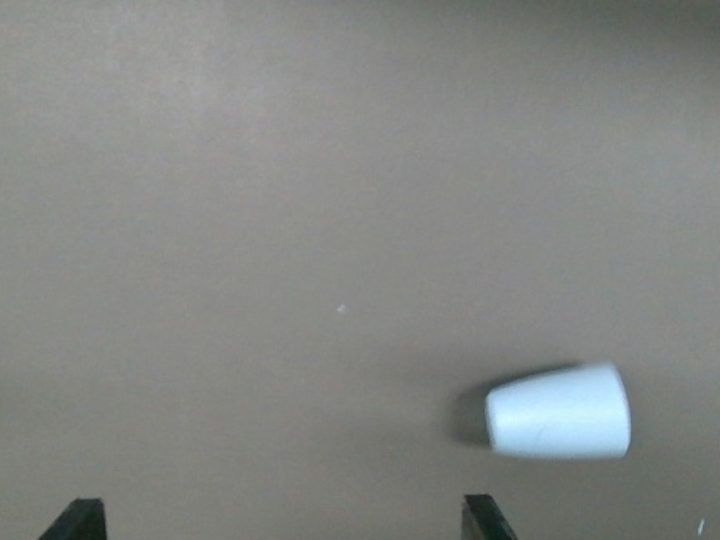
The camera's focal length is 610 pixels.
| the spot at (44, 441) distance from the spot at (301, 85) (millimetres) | 417 |
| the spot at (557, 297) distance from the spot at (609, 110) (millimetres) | 166 |
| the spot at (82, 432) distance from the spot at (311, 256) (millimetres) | 282 |
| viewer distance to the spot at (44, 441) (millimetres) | 566 |
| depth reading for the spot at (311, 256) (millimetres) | 551 |
